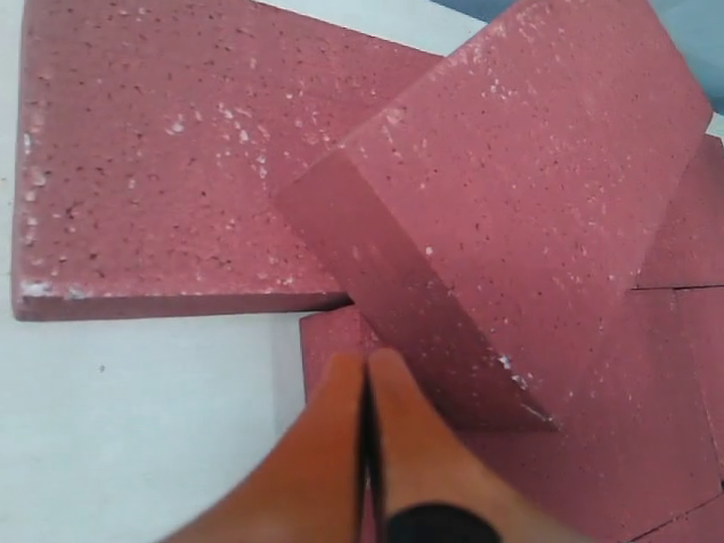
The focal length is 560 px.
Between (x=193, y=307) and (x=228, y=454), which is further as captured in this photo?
(x=228, y=454)

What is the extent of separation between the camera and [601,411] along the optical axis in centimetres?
27.9

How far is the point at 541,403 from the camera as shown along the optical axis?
0.621 feet

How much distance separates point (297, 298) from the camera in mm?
211

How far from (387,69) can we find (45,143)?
0.475ft

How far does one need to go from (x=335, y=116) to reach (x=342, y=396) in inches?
6.15

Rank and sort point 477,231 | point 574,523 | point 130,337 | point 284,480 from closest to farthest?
1. point 284,480
2. point 477,231
3. point 130,337
4. point 574,523

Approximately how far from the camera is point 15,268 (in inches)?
6.42

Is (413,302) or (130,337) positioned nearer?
(413,302)

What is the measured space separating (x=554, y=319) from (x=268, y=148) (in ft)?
0.395

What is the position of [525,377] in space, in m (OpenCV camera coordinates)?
(0.054, 0.035, 0.187)

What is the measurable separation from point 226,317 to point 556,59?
0.178m

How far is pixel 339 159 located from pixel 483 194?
0.057 meters

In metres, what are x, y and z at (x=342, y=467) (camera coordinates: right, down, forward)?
(-0.003, 0.026, 0.076)

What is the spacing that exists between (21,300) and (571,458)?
0.747 ft

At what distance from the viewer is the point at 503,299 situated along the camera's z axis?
0.618 feet

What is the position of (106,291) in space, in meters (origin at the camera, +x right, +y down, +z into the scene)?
(-0.074, 0.006, 0.165)

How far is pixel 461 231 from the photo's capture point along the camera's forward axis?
18.4cm

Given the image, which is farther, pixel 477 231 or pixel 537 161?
pixel 537 161

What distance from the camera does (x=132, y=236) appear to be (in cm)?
17.2

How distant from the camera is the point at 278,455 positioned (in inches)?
3.11

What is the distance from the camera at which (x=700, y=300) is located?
1.191ft

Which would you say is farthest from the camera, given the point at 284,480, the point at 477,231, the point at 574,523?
the point at 574,523
